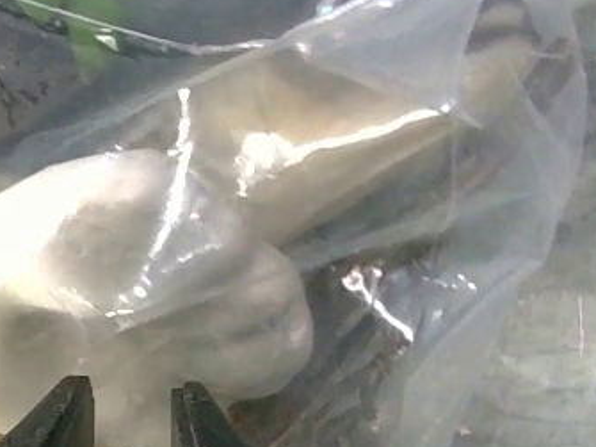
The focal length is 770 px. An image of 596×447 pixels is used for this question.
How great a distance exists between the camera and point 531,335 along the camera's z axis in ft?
0.57

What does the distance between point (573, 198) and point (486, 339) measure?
3.6 cm

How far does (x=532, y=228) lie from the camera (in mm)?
167

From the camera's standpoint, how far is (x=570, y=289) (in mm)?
168

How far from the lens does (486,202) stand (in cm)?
16.9

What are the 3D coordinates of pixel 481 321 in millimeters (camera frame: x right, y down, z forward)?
(39, 22, 177)

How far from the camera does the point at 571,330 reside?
171 mm

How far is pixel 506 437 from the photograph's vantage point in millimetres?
184

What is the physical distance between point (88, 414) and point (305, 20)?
97mm

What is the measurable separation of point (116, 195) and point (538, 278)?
0.293 ft

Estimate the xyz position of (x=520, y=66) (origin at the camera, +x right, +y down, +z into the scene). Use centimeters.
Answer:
(4.1, -2.9, 15.9)

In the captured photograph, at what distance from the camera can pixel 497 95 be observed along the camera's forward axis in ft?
0.53

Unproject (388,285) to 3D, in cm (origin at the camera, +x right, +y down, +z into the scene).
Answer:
(2.0, 1.4, 18.0)

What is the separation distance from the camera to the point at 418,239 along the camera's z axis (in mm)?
175

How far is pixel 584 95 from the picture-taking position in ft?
0.51
